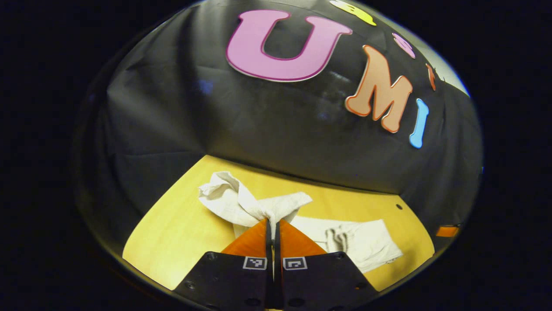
Q: Can you see whether pixel x=389, y=185 or pixel x=352, y=90 is farther from the camera? Format: JSON
A: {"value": "pixel x=389, y=185"}
Q: How far does pixel x=389, y=185 sit from pixel x=352, y=90 (inches)? Format: JSON
A: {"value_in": 22.8}
Q: Is the camera closer to pixel x=331, y=162 than to pixel x=306, y=122? Format: JSON
A: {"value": false}
